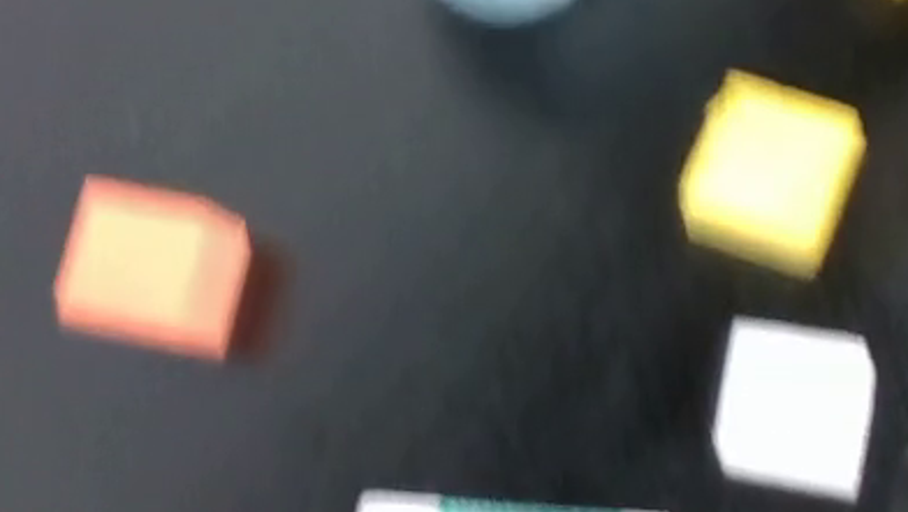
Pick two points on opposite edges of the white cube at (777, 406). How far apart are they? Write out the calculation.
Real span: about 3.8 cm
Opposite edges: (719, 396), (872, 422)
Span in pixels = sqrt((872 - 719)^2 + (422 - 396)^2) = 155 px
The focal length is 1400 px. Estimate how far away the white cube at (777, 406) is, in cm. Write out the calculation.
Distance from the camera = focal length * real span / span in pixels = 1400 * 3.8 / 155 = 34.3 cm
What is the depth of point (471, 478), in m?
0.394
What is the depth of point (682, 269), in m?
0.399
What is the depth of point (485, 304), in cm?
40.7
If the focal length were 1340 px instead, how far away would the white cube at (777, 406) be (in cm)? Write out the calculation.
Distance from the camera = focal length * real span / span in pixels = 1340 * 3.8 / 155 = 32.9 cm
